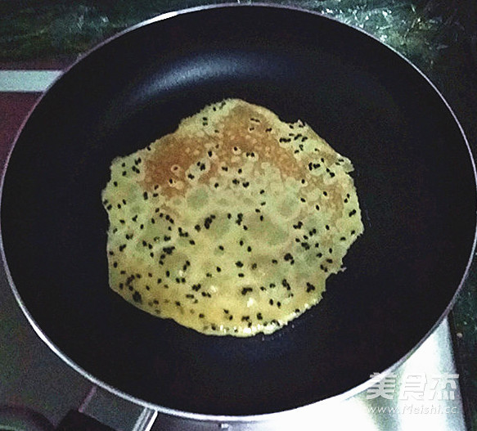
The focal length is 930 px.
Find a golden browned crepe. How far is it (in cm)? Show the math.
Location: (230, 222)
Opposite edges: (110, 253), (353, 187)
Span in pixels = √((353 - 110)² + (253 - 187)²) = 252 px
Real span ≈ 15.3 cm
Depth = focal length · real span / span in pixels = 930 · 15.3 / 252 = 56.5 cm
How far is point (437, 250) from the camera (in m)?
0.54
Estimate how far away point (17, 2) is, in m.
0.64
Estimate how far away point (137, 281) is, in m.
0.55
